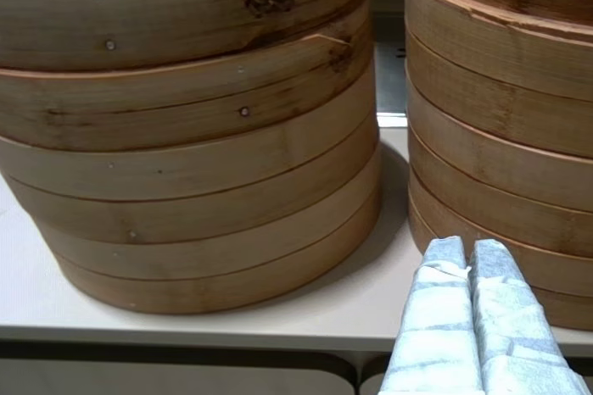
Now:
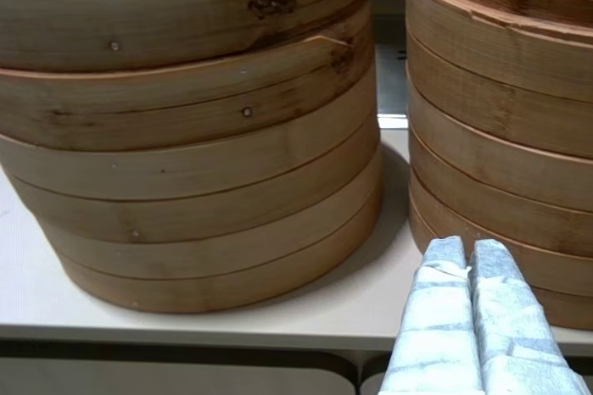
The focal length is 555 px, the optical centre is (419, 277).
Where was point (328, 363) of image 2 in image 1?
[327, 363]
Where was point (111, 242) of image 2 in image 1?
[108, 243]
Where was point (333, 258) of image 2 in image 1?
[332, 259]
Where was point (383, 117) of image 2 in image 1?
[383, 116]
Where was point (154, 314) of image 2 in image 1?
[152, 315]
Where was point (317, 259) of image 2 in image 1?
[316, 260]
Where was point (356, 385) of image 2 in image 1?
[356, 385]
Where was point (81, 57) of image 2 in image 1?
[76, 56]
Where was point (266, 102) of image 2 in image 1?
[264, 101]
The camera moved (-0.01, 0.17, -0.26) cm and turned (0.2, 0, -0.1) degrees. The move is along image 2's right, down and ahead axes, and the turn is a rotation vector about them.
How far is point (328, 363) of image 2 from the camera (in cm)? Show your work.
In image 1: (327, 363)
Lens distortion: small
With the camera's turn undone = (327, 363) rotated by (-0.2, 0, 0.1) degrees = (327, 365)
Parallax in y = 365 - 363 = 2 px, too small to triangulate
Depth by eye ≈ 37.7 cm
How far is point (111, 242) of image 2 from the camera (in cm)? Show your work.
In image 1: (108, 243)
Lens distortion: small
With the camera's turn undone = (108, 243) rotated by (-0.2, 0, 0.1) degrees = (108, 244)
Parallax in x = 108 - 111 = -3 px, too small to triangulate
Depth by eye ≈ 32.6 cm
